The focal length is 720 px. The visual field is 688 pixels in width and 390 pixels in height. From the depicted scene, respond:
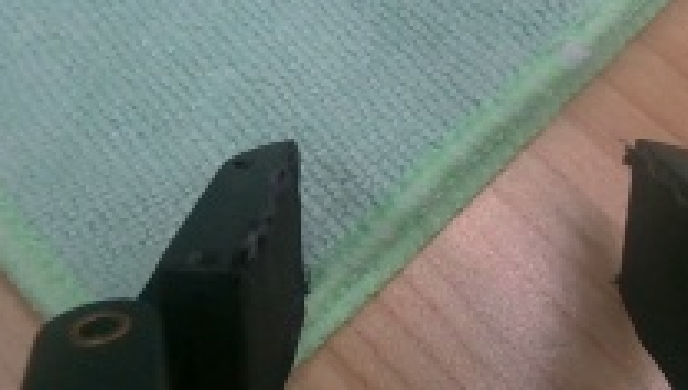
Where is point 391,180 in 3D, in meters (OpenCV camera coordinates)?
(0.008, -0.003, 0.117)

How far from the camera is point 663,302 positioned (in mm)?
82

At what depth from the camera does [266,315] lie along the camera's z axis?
0.249 ft

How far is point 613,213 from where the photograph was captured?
0.373ft

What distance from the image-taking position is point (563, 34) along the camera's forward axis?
121 millimetres

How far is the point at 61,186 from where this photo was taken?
12.0 cm

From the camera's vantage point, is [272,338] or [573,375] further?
[573,375]

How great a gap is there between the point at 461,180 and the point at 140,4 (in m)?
0.06

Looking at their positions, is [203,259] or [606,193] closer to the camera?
[203,259]

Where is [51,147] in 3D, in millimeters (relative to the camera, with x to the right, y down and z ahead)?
(-47, -8, 120)

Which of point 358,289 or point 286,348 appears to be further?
point 358,289

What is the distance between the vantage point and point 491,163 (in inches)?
4.63

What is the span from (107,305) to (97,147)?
50mm

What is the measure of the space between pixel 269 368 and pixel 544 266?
0.05 metres

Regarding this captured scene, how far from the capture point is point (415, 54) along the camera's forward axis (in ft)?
0.40

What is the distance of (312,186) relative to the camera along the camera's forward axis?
115mm

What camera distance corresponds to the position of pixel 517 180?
0.12 meters

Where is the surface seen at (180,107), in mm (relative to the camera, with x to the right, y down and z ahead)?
(-24, -13, 108)

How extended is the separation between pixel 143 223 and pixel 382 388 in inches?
1.65

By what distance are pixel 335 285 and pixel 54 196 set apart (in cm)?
4.8

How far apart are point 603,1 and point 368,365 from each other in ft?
0.24
